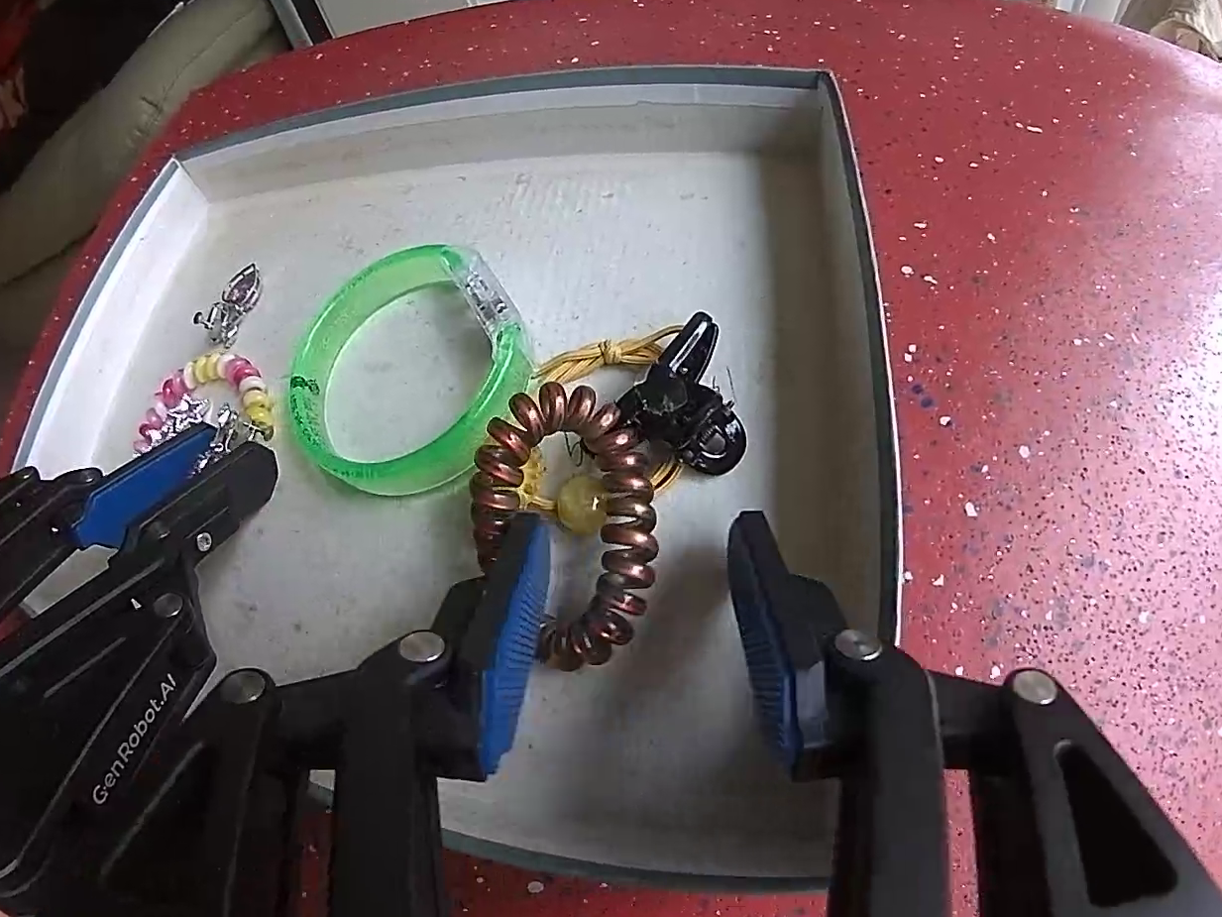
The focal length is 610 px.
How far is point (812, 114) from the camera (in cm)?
17.6
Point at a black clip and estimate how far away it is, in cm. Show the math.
Position in the image: (681, 411)
Edge pixels: (655, 361), (746, 441)
Size in pixels = √((746 − 655)² + (441 − 361)²) = 121 px
True size ≈ 2.8 cm
Distance from the camera = focal length × true size / size in pixels = 610 × 2.8 / 121 = 14.1 cm
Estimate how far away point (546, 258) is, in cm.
18.4
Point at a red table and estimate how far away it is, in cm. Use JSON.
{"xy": [1147, 397], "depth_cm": 13.6}
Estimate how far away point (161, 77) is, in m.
0.556
